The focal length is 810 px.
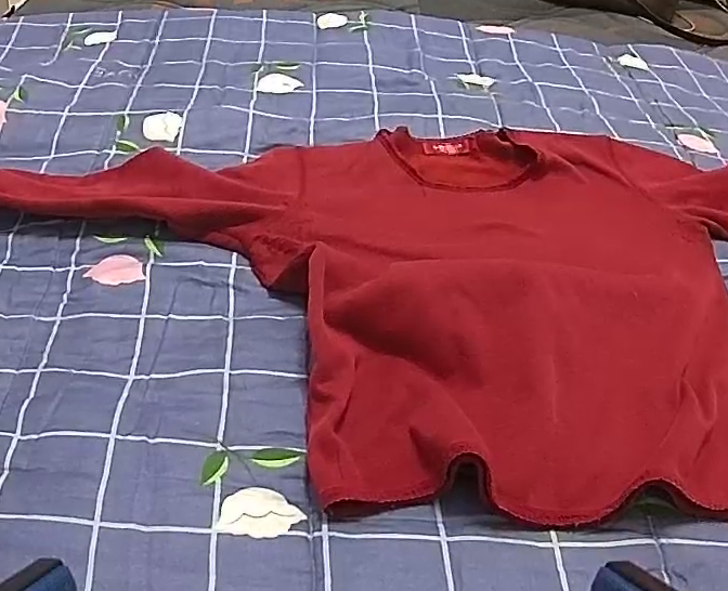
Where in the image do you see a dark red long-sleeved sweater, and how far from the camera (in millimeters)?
[499,316], 593 millimeters

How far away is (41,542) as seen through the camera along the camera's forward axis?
1.456ft

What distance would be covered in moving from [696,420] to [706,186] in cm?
37.2

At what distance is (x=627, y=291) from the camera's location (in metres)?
0.635

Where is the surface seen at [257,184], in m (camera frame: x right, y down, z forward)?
(-0.103, -0.109, 0.779)

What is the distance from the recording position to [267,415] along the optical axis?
1.809ft

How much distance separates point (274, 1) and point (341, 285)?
86.4 centimetres

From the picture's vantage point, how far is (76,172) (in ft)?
2.647

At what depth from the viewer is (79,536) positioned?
1.477ft

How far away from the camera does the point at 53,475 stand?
1.596 feet

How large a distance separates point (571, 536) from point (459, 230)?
12.79 inches

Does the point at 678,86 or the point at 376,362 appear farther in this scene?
the point at 678,86

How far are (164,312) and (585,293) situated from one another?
1.101ft

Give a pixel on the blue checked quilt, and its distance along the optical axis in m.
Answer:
(68, 360), 0.582 m

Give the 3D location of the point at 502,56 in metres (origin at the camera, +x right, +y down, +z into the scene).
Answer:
(0.190, -0.331, 1.068)

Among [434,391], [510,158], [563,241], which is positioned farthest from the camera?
[510,158]

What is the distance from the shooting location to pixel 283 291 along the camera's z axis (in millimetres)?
662

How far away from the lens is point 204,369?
1.907 feet

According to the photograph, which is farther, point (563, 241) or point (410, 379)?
point (563, 241)
